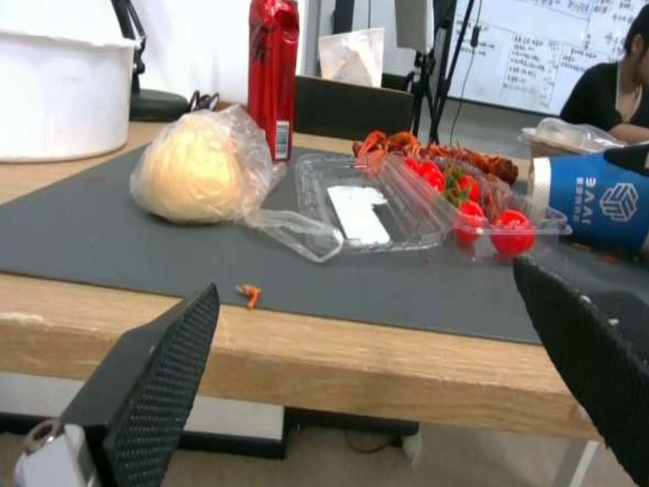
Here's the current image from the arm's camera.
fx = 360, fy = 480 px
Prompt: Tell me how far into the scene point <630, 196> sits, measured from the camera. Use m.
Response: 0.296 metres.

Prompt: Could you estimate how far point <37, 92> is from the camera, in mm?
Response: 324 millimetres.

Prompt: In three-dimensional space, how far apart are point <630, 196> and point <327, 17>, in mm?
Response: 802 millimetres.

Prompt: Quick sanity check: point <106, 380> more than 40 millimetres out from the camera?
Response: Yes.

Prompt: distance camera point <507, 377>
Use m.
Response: 0.172 metres.

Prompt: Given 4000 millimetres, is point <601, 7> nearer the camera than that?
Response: Yes.

